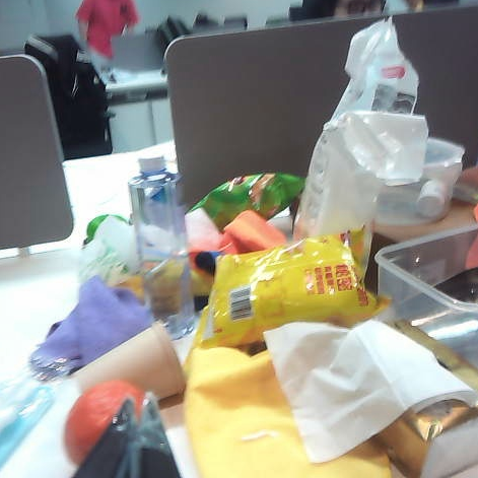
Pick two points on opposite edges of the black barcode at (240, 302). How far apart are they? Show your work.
Physical size ~ 3.5 cm
Opposite edges: (239, 287), (241, 318)
Size in pixels = sqrt((241 - 239)**2 + (318 - 287)**2) = 31 px
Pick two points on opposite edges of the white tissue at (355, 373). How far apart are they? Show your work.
Physical size ~ 13.5 cm
Opposite edges: (288, 399), (423, 347)
Size in pixels = sqrt((423 - 288)**2 + (399 - 347)**2) = 145 px
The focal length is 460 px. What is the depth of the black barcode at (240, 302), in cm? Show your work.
Distance = focal length * physical size / size in pixels = 460 * 3.5 / 31 = 51.9 cm
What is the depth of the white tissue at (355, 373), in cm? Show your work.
Distance = focal length * physical size / size in pixels = 460 * 13.5 / 145 = 42.8 cm
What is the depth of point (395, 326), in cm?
47.0
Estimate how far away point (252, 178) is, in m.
0.727
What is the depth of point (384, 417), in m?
0.391
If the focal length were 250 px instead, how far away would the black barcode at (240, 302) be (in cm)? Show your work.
Distance = focal length * physical size / size in pixels = 250 * 3.5 / 31 = 28.2 cm
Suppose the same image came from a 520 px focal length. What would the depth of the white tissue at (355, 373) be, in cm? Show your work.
Distance = focal length * physical size / size in pixels = 520 * 13.5 / 145 = 48.4 cm
